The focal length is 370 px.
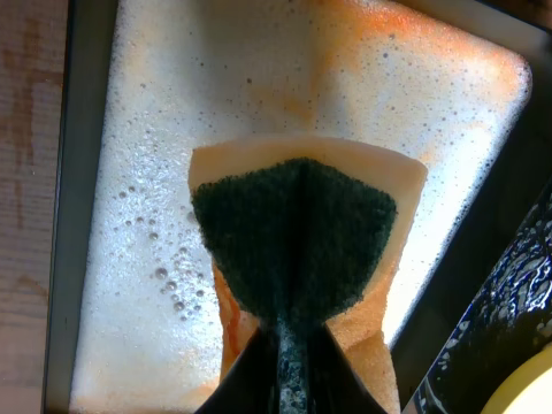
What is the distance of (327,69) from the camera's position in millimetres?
160

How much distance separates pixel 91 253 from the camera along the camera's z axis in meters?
0.184

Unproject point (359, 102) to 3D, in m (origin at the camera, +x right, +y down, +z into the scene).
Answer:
(0.038, -0.047, 0.168)

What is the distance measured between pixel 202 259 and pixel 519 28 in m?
0.186

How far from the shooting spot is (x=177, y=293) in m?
0.201

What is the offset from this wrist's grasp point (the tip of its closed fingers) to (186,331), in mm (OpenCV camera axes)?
(-54, 37, 119)

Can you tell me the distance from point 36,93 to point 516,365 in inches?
12.61

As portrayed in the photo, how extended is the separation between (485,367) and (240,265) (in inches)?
9.54

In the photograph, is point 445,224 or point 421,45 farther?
point 445,224

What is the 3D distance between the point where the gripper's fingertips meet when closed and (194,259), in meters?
0.108

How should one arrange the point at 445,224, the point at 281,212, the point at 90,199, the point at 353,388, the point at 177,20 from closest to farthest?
the point at 353,388, the point at 281,212, the point at 177,20, the point at 90,199, the point at 445,224

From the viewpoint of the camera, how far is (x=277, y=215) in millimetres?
82

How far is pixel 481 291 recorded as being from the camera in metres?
0.221

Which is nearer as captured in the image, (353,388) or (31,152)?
(353,388)

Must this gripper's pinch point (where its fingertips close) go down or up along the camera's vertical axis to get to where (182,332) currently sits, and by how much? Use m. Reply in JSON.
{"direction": "down", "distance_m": 0.038}

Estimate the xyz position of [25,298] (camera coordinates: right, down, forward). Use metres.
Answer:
(-0.125, 0.046, 0.191)

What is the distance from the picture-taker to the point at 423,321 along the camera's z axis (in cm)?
23.4

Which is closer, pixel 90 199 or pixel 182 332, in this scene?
pixel 90 199

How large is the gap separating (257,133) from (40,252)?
11.7 cm

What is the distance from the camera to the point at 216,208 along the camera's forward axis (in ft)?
0.272

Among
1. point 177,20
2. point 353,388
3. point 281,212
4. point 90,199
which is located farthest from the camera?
point 90,199

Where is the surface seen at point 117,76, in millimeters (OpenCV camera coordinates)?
(-63, -52, 151)

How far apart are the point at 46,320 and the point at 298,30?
0.190 m

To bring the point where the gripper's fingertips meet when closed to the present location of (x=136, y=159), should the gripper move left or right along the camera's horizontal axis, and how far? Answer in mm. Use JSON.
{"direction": "left", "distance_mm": 64}

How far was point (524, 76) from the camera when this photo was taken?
17.4 centimetres

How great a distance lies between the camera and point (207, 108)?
0.161 meters

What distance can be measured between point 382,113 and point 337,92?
2.4 centimetres
